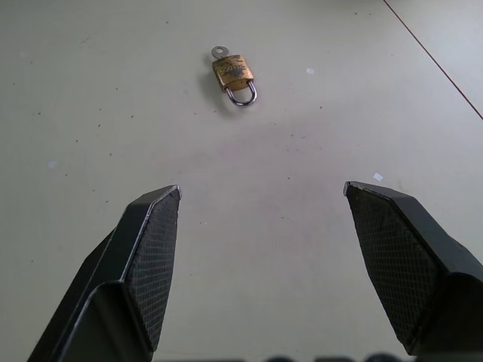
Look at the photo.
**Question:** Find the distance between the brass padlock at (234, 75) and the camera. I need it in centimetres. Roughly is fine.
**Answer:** 22 centimetres

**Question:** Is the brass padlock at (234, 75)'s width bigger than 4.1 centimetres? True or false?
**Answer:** false

